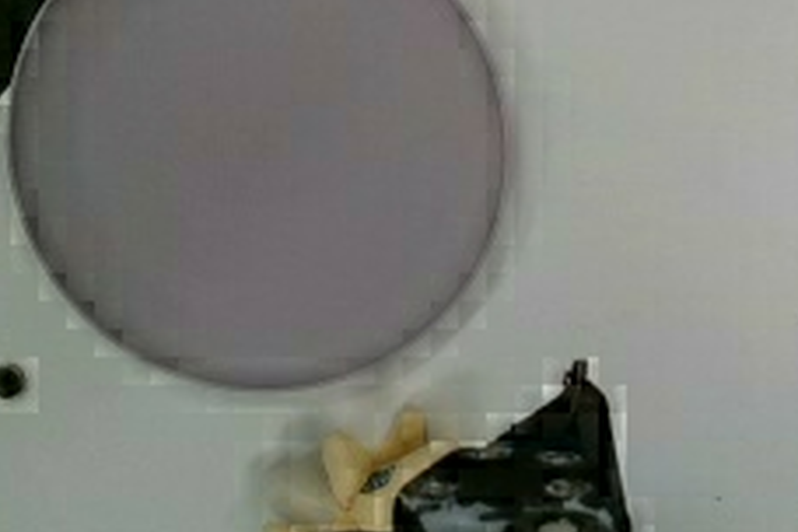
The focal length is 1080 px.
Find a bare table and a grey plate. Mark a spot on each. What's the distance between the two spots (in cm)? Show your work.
Bare table: at (768, 176), depth ≈ 51.9 cm
Grey plate: at (260, 141), depth ≈ 50.3 cm
Offset in the image plane ≈ 24.0 cm
Depth offset = 51.9 - 50.3 = 1.6 cm
Total distance = √(offset in the image plane² + depth offset²) = √(24.0² + 1.6²) = 24.1 cm
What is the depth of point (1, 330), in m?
0.506
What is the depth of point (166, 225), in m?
0.498
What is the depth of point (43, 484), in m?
0.507
